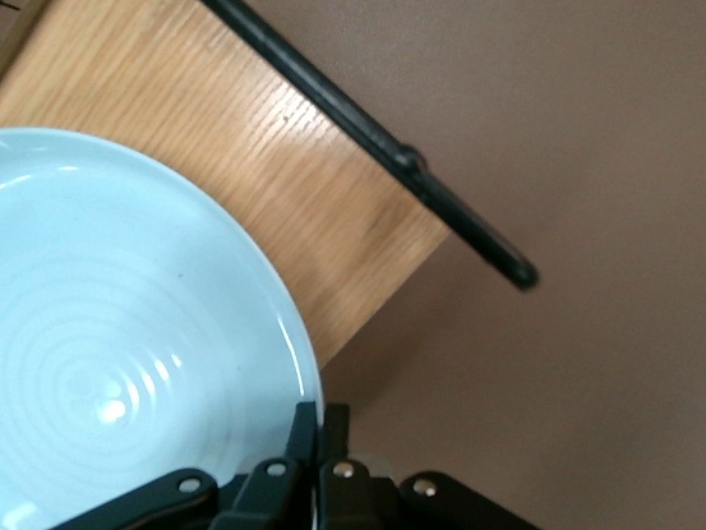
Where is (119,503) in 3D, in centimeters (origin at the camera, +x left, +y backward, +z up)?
(5.0, -10.6, -5.1)

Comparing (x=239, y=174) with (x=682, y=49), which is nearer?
(x=239, y=174)

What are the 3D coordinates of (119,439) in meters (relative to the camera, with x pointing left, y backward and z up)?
(0.086, -0.183, -0.064)

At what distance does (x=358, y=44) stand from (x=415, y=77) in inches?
1.62

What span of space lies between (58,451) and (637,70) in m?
0.359

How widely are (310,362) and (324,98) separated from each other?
102 mm

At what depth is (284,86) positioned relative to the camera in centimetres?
15.6

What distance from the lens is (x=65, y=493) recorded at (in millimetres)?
189

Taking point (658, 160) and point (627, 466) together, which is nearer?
point (658, 160)

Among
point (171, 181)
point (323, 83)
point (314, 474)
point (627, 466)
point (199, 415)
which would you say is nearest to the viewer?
point (323, 83)

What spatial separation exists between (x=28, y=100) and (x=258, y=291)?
3.90 inches

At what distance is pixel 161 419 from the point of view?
0.179 metres

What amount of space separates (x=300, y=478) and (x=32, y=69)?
15.2 cm

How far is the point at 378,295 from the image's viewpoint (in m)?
0.173

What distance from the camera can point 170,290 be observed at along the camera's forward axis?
0.166m

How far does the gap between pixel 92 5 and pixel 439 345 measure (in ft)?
0.903

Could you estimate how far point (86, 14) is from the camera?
0.153 meters

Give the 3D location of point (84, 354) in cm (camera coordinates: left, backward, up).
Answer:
(9.5, -17.5, -3.2)

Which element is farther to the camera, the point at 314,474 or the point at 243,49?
the point at 243,49

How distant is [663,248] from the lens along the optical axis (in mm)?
318

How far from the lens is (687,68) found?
0.961ft

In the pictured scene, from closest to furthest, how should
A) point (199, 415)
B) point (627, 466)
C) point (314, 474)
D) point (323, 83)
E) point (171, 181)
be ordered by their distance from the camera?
point (323, 83) → point (314, 474) → point (171, 181) → point (199, 415) → point (627, 466)

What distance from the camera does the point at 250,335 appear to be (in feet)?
0.546
